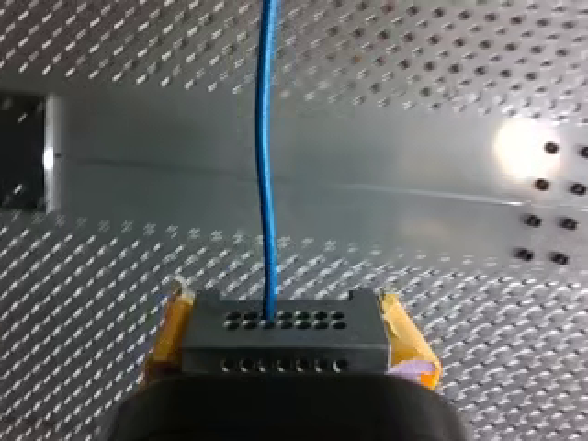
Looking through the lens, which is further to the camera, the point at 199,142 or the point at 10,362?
the point at 10,362

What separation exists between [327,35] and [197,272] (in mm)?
229

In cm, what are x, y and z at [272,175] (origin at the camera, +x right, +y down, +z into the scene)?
(-1.8, -3.8, 47.1)

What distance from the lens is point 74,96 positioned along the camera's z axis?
1.514ft

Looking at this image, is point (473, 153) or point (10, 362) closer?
point (473, 153)

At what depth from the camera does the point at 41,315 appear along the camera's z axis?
50.6 cm

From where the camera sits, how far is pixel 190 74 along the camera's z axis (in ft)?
1.491

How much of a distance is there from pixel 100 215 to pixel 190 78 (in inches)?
5.68

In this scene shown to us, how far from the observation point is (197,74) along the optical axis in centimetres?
45.4

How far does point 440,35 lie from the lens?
1.451 feet

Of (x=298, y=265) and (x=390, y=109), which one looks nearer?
(x=390, y=109)

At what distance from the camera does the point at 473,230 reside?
47.7 cm

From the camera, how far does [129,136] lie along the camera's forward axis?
0.467m

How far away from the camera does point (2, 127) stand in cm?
46.4

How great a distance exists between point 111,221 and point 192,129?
0.110 metres

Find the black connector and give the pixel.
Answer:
(283, 339)

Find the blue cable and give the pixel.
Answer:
(265, 166)

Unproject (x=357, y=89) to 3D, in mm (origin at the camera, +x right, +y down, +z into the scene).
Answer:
(51, -106, 453)

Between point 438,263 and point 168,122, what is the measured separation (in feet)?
0.856
